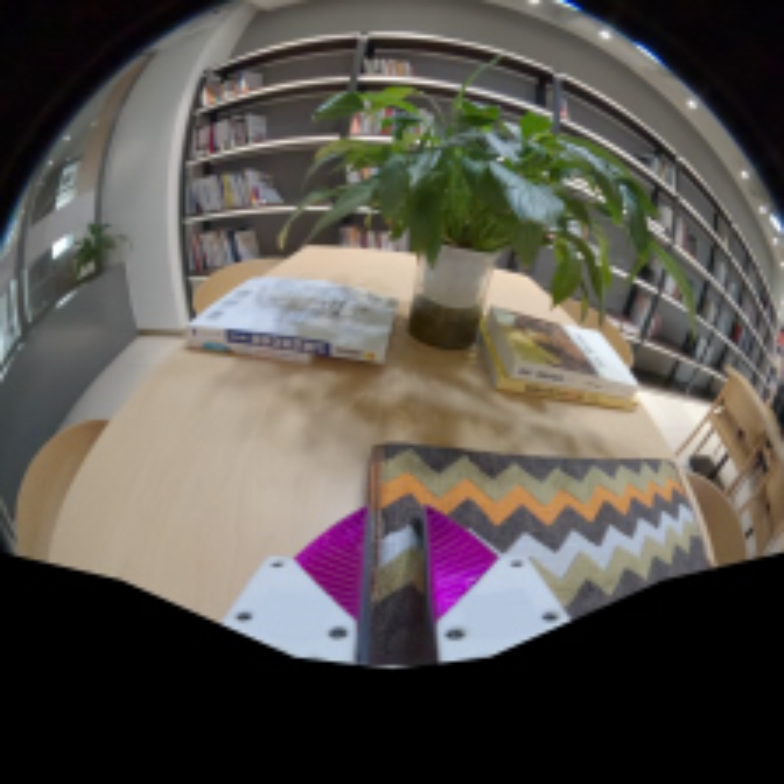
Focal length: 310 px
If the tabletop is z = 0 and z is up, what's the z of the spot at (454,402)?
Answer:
~0.0 centimetres
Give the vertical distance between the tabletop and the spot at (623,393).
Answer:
~2.2 centimetres
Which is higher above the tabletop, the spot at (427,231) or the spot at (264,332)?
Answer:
The spot at (427,231)
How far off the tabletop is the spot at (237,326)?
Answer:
~3.5 centimetres
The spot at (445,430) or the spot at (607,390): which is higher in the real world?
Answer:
The spot at (607,390)
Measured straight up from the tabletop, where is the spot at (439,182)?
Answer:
~20.2 centimetres
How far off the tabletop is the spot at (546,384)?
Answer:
~1.8 centimetres
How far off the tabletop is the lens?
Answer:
~19.0 centimetres
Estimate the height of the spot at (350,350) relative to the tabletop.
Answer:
~2.6 centimetres
